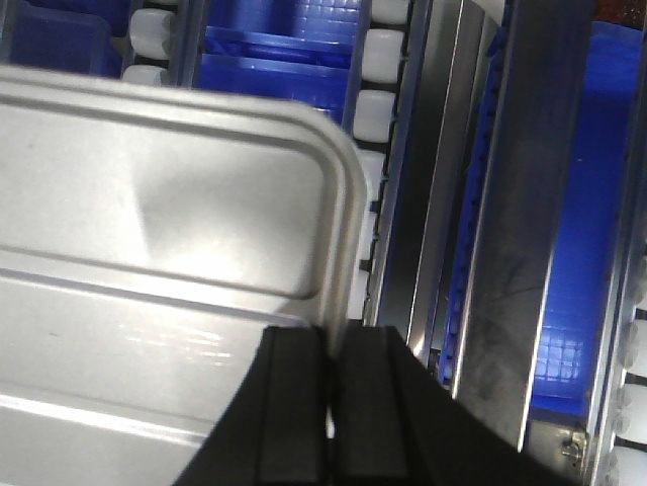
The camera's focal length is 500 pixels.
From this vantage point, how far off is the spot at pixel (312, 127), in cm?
11.8 centimeters.
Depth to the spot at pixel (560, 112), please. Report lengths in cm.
24.9 centimeters.
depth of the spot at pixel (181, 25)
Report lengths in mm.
291 millimeters.
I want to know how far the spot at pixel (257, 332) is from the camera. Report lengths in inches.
5.3 inches.
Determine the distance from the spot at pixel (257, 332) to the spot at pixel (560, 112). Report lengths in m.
0.196 meters.
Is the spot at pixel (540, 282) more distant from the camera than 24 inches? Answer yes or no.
No.
